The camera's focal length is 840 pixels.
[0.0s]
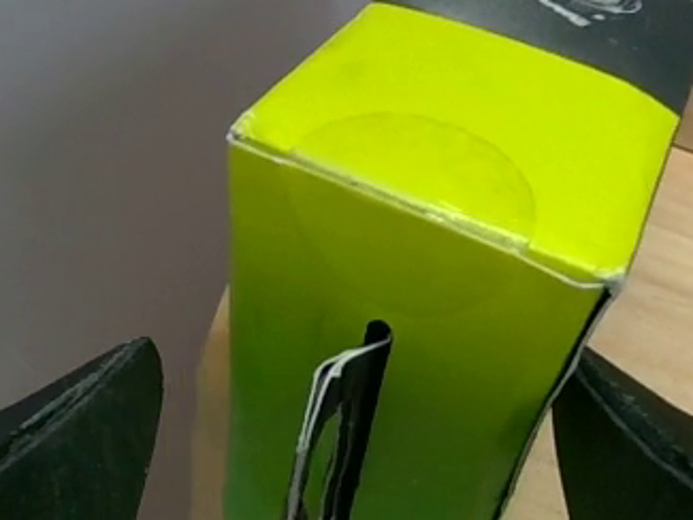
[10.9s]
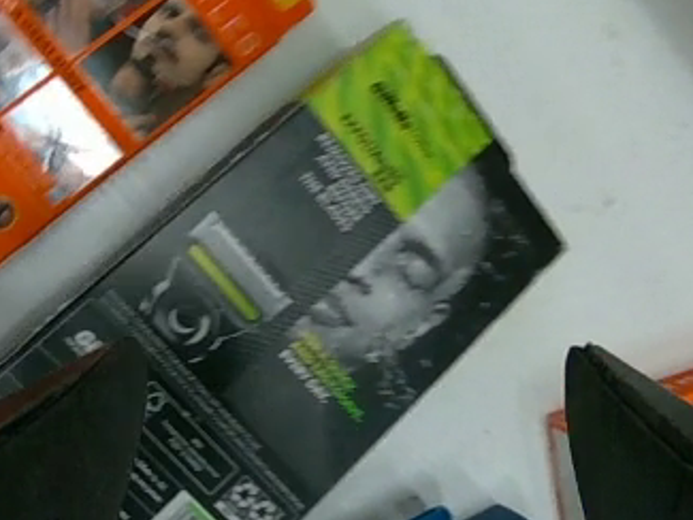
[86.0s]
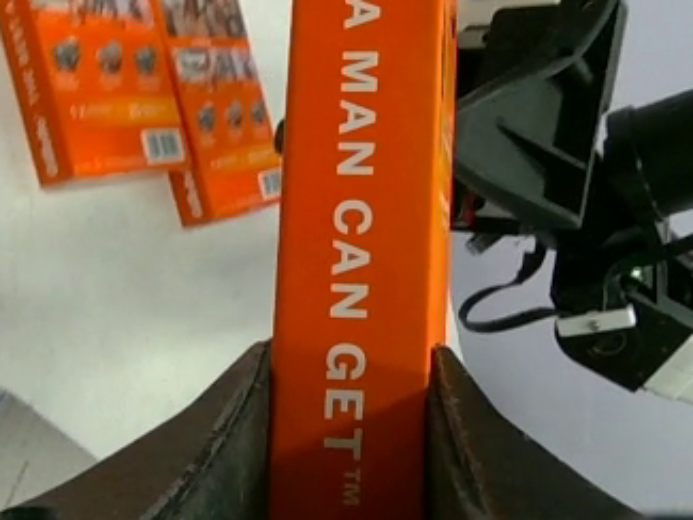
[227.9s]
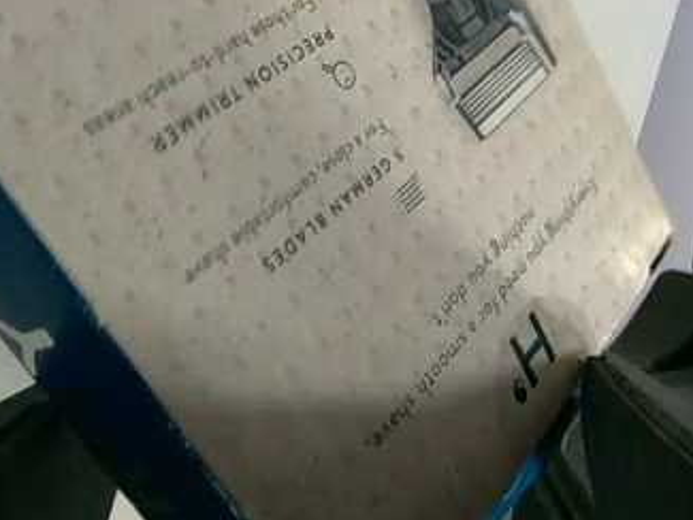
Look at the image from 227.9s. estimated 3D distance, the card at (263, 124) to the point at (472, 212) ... 40 mm
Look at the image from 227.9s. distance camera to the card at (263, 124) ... 103 mm
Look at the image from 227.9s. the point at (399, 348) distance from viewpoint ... 115 mm
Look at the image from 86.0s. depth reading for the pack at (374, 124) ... 128 mm
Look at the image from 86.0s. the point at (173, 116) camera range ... 502 mm
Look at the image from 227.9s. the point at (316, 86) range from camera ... 110 mm
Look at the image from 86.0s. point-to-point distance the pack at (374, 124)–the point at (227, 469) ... 58 mm
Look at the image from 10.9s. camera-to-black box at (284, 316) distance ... 253 mm
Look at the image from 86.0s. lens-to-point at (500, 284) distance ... 956 mm
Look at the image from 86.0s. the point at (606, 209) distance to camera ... 413 mm
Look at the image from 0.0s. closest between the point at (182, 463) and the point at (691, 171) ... the point at (691, 171)
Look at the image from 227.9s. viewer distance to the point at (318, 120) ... 109 mm
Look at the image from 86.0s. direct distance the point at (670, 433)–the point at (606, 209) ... 572 mm
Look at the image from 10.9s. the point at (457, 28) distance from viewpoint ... 330 mm
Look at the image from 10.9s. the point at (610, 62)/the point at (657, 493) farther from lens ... the point at (610, 62)
